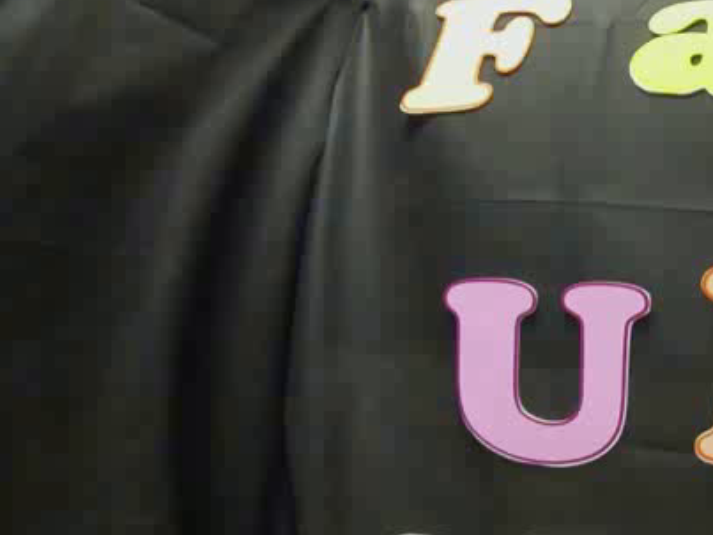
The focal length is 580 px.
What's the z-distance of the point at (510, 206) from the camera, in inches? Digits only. 33.4
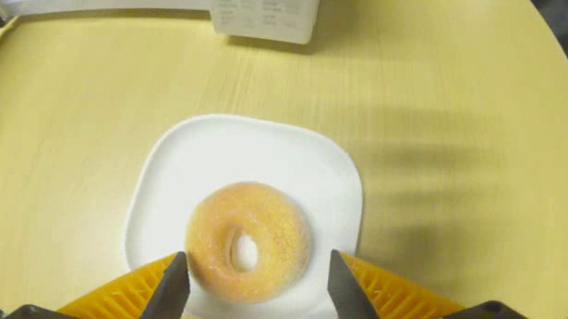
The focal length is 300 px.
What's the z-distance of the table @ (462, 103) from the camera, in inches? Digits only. 8.9
